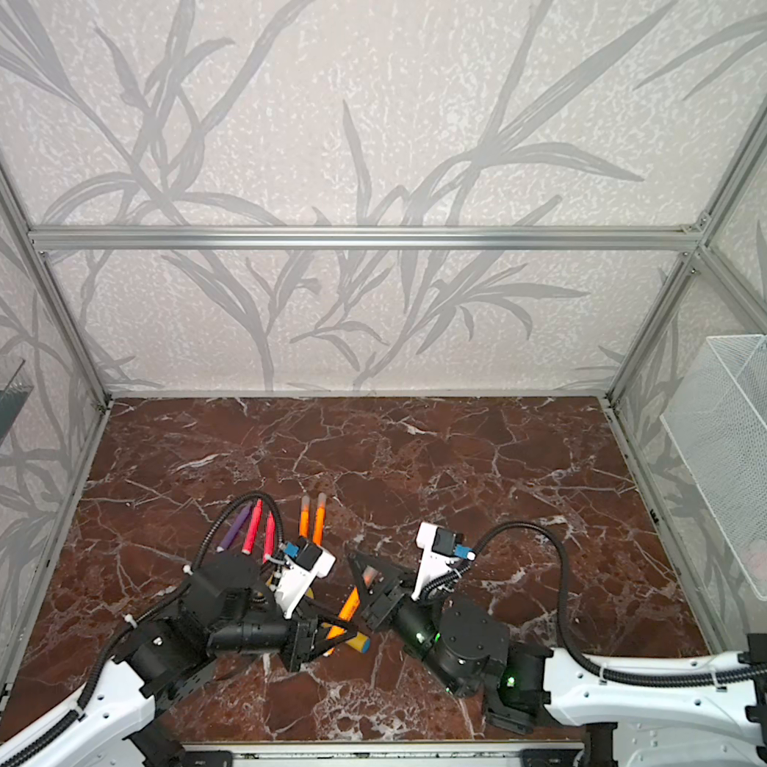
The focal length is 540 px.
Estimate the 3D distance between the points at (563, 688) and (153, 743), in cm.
48.0
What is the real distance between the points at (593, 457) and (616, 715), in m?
0.704
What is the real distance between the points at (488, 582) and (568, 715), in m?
0.409
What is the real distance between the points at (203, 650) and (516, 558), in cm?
61.3
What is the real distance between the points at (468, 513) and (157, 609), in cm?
63.9
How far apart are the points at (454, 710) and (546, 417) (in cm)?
66.7
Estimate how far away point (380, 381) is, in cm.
125.9
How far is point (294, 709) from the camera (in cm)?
81.7
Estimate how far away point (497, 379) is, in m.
1.260
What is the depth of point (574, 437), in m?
1.165
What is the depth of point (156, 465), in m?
1.115
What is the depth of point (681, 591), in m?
0.949
